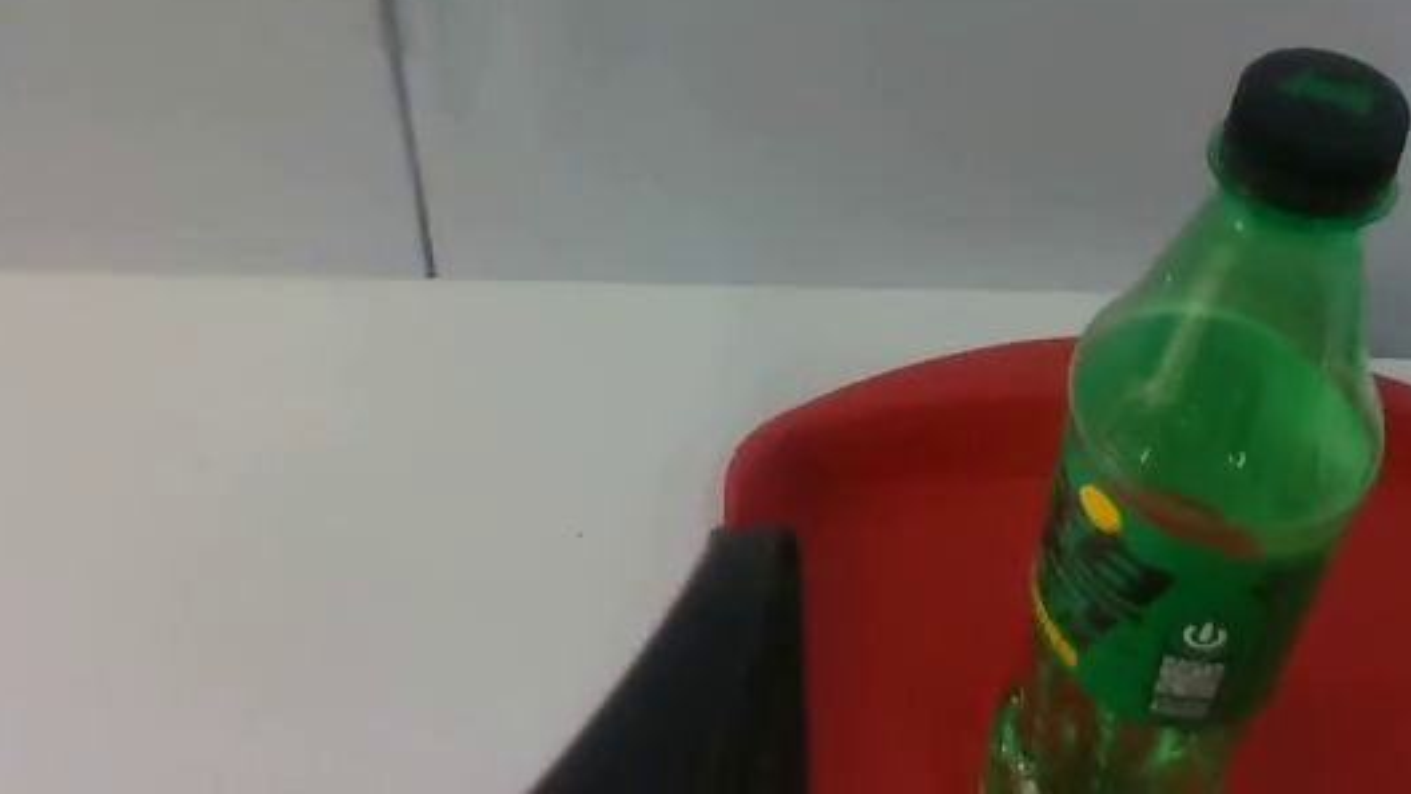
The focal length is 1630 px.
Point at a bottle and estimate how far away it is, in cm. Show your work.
Pixel: (1222, 453)
Endpoints: (1071, 403), (1374, 470)
Size in pixels = √((1374 − 1071)² + (470 − 403)²) = 310 px
True size ≈ 5.7 cm
Distance = focal length × true size / size in pixels = 1630 × 5.7 / 310 = 30.0 cm
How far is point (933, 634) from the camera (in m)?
0.47
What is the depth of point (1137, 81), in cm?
51.4
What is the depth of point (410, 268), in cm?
55.2
